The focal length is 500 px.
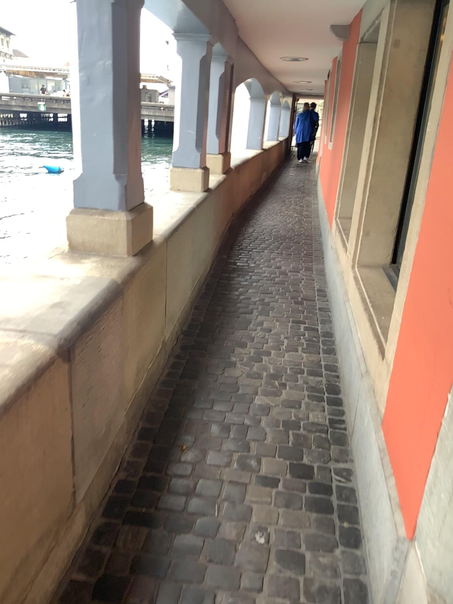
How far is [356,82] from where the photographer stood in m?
4.06

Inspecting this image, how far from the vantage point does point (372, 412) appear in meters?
1.75

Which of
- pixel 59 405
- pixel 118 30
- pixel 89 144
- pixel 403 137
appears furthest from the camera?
pixel 403 137

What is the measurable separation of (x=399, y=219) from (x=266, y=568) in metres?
1.74

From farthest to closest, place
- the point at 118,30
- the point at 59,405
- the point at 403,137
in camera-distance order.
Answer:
the point at 403,137 > the point at 118,30 > the point at 59,405

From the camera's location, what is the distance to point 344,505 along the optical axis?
1.82 metres

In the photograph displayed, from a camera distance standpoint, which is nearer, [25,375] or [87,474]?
[25,375]

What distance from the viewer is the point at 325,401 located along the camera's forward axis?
248 cm

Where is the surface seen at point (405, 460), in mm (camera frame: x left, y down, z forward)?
(-462, 422, 1286)

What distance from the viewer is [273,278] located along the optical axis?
4195 millimetres

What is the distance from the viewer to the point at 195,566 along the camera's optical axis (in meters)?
1.54

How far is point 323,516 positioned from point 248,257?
3.20m

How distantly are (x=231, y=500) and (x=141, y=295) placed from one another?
950mm

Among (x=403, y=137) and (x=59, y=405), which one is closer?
(x=59, y=405)

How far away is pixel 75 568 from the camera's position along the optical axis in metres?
1.54

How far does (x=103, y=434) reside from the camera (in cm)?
182

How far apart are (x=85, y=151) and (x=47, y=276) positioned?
1.81ft

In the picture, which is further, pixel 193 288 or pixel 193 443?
pixel 193 288

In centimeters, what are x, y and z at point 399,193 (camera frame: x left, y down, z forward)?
(-90, -53, 259)

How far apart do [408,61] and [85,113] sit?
1630mm

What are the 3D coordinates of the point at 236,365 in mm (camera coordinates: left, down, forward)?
(-58, 392, 2793)

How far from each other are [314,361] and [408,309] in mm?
1438

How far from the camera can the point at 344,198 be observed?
4.05 meters
